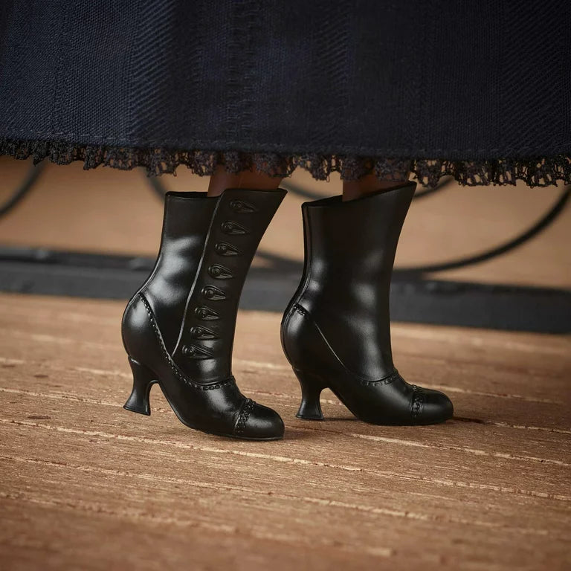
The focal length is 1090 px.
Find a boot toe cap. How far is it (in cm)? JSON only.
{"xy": [260, 424], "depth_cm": 15.1}
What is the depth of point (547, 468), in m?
0.146
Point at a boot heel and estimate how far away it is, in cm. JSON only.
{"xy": [140, 388], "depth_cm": 15.5}
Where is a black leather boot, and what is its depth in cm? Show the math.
Position in the image: (200, 314)
Edges: (191, 427), (209, 198)
Size in the image = √((209 − 191)² + (427 − 198)²) = 230 px
Physical size ≈ 3.2 cm
Depth = focal length × physical size / size in the image = 1090 × 3.2 / 230 = 15.2 cm
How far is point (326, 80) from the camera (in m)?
0.137
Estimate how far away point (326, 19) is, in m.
0.137
